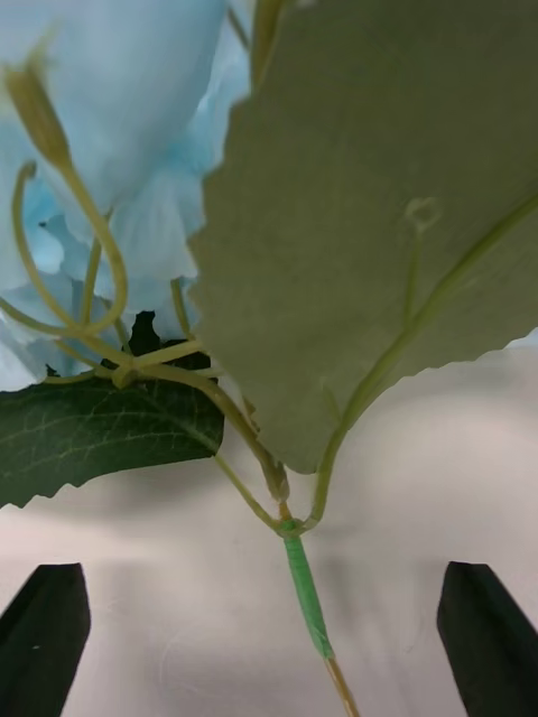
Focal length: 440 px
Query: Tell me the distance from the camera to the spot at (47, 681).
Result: 8.1cm
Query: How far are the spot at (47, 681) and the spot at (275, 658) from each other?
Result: 6.9cm
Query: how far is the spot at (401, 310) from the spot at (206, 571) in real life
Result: 9.6cm
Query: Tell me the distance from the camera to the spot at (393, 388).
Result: 12.8cm
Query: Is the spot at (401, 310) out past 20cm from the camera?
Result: no
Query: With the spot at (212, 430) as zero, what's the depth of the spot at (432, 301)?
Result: -3.0cm
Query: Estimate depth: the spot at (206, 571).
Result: 12.7cm
